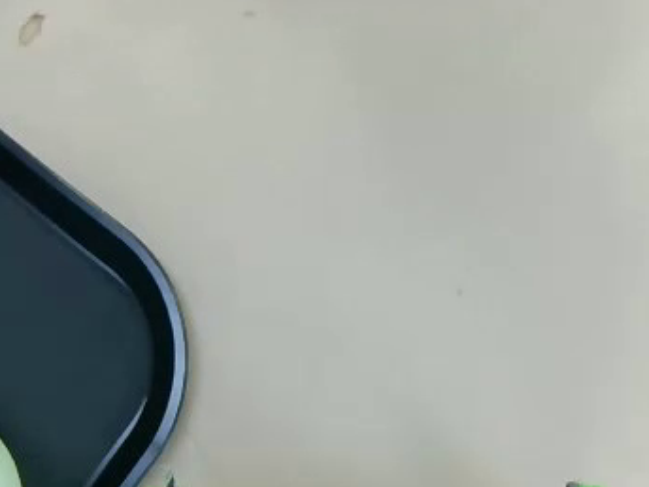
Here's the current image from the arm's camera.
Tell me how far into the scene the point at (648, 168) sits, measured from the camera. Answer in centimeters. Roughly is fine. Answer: 28 centimeters
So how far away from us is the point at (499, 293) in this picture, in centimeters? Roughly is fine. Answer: 26 centimeters
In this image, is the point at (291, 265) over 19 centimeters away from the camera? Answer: Yes
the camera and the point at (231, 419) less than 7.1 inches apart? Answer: No
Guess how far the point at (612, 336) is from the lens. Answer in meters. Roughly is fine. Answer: 0.26 meters
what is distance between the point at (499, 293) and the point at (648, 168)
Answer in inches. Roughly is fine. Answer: 4 inches
